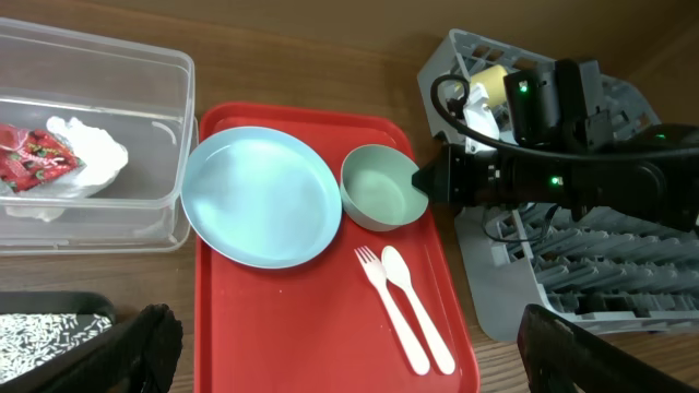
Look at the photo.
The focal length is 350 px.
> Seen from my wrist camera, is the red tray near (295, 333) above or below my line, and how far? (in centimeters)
Down: 21.6 centimetres.
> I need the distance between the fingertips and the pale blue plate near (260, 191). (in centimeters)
35.6 centimetres.
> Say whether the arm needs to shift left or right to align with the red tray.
Left.
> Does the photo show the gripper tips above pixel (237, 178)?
No.
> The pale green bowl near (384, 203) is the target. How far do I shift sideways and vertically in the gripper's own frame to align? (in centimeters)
Right: 4.9 centimetres and down: 14.8 centimetres.
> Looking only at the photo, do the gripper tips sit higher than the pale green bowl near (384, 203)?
No.
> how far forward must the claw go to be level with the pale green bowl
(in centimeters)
35.8 centimetres.
